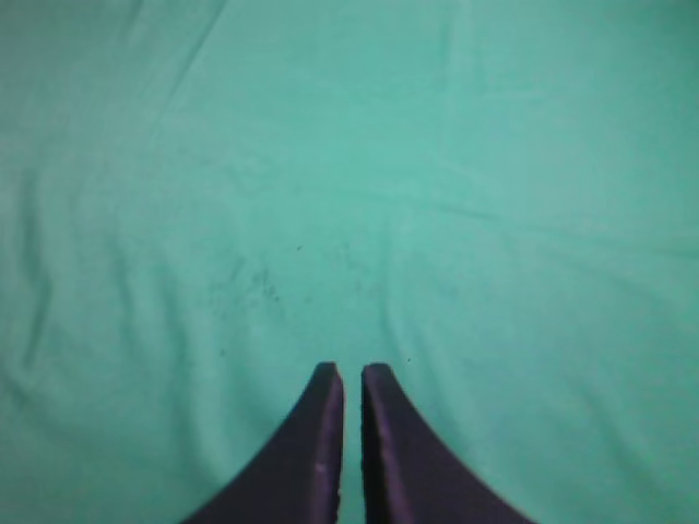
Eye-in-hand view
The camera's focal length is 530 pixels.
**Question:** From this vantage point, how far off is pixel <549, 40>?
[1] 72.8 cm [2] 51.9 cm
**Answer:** [2] 51.9 cm

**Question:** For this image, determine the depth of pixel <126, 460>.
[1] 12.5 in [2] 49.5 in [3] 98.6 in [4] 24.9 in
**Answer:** [1] 12.5 in

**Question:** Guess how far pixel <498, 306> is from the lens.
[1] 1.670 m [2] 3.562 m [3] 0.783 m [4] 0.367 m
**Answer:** [4] 0.367 m

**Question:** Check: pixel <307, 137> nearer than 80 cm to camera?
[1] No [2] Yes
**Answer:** [2] Yes

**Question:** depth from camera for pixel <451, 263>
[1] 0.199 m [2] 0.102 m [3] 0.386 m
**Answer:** [3] 0.386 m

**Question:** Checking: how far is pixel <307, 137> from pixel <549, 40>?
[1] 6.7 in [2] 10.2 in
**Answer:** [2] 10.2 in

